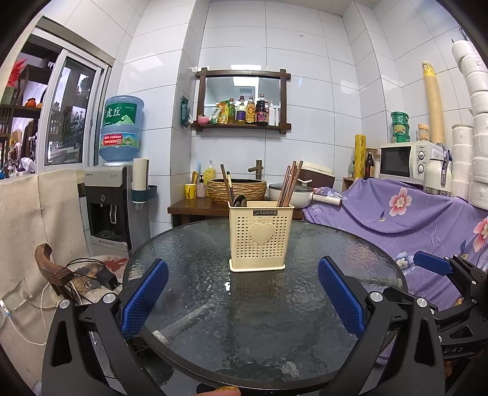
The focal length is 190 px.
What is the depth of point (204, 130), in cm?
140.8
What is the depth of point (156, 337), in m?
0.20
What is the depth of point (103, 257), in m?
0.58
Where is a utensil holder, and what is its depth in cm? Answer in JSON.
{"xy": [261, 236], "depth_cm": 40.6}
